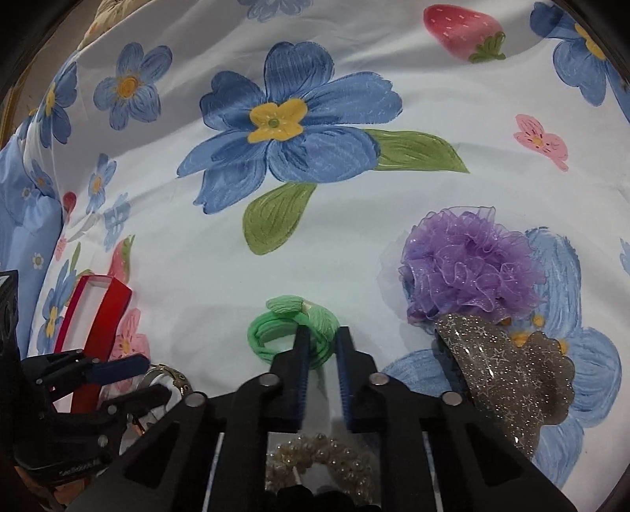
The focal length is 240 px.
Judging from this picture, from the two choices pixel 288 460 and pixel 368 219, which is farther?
pixel 368 219

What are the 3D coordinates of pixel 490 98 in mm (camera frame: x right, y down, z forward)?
(200, -202, 176)

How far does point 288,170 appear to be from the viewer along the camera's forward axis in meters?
0.206

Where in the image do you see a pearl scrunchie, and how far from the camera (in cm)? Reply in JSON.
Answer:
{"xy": [319, 465], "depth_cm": 8.9}

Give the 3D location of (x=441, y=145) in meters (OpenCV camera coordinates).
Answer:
(0.108, -0.111, 0.176)

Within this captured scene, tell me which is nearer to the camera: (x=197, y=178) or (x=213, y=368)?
(x=213, y=368)

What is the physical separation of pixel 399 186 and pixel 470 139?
105 mm

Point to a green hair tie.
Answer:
(276, 334)

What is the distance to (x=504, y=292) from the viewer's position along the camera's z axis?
0.286ft

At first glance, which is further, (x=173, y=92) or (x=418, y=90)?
(x=173, y=92)

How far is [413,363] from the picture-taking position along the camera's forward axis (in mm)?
109

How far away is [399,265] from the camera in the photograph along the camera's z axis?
139 millimetres

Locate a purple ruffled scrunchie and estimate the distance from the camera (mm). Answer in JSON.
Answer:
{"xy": [469, 264], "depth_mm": 100}

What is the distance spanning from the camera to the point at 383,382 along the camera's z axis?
78 mm

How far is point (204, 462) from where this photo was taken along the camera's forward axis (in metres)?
0.047

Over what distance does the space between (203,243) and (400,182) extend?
0.542 feet

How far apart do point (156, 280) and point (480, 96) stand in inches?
15.80

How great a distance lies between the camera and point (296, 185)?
0.189 meters

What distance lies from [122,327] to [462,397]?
27.8 cm

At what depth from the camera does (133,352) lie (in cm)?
16.0
